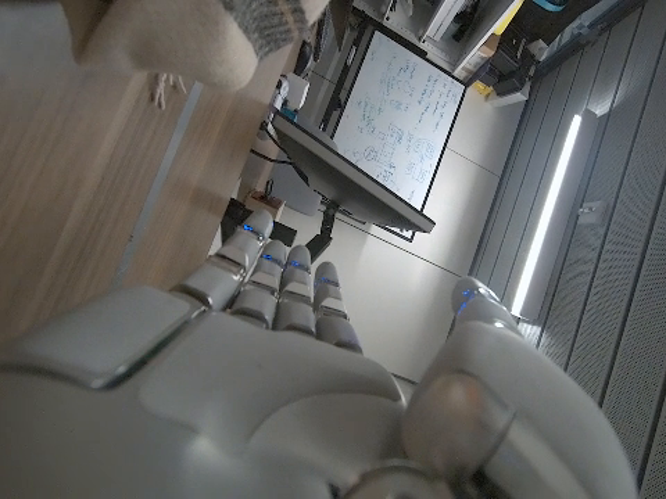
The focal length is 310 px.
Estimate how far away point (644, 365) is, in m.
1.211
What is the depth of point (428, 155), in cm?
225.5
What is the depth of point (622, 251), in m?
1.471
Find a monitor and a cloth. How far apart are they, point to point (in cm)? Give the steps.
Monitor: at (339, 178), depth ≈ 63.6 cm
Cloth: at (186, 33), depth ≈ 12.4 cm
Difference across the image ≈ 7.3 cm
Depth difference = 63.6 − 12.4 = 51.2 cm
Straight-line distance = √(difference across the image² + depth difference²) = √(7.3² + 51.2²) = 51.7 cm
